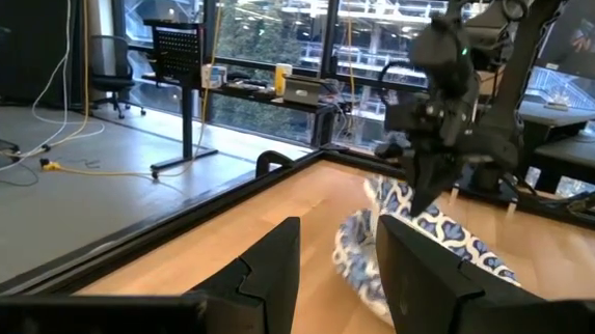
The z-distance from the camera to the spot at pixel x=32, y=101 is 359.2 centimeters.
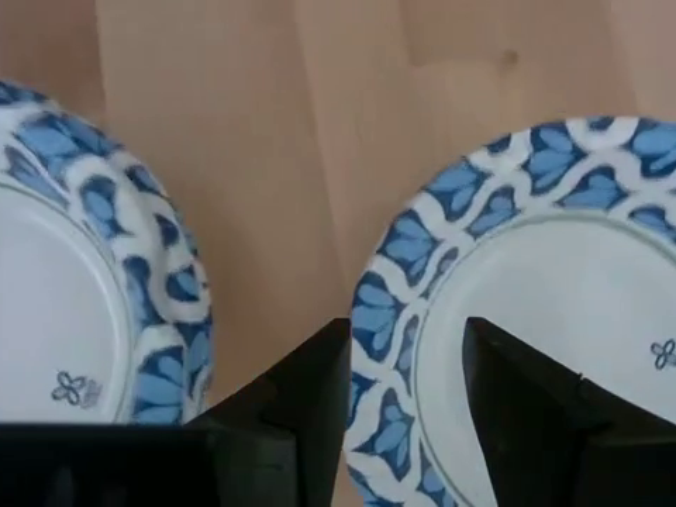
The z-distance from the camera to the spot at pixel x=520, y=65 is 20.2 centimeters.
